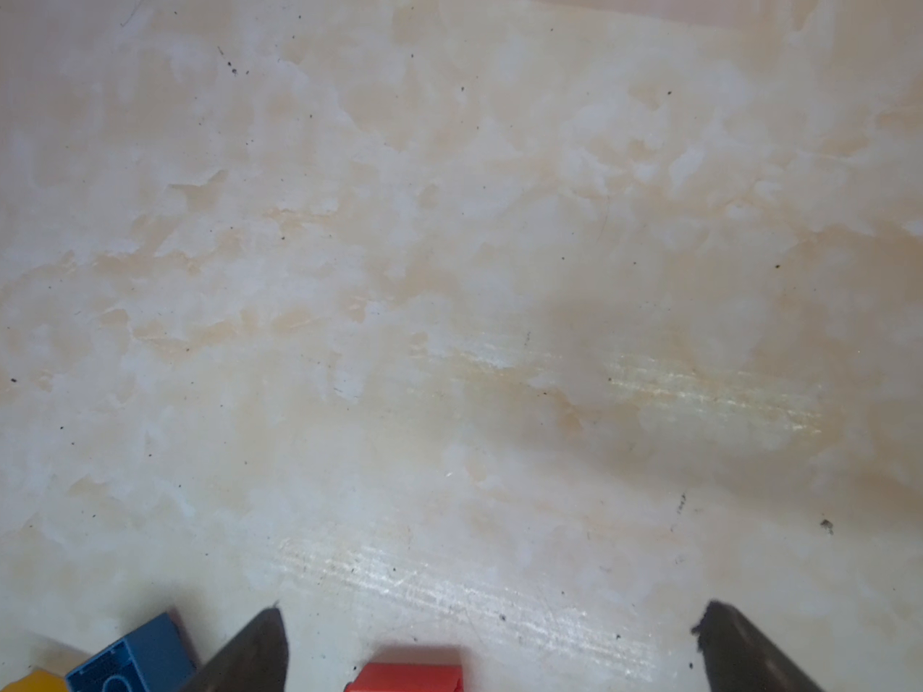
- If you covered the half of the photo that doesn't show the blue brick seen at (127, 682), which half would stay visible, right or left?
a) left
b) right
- a) left
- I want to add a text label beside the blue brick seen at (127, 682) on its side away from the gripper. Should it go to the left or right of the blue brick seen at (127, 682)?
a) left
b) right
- a) left
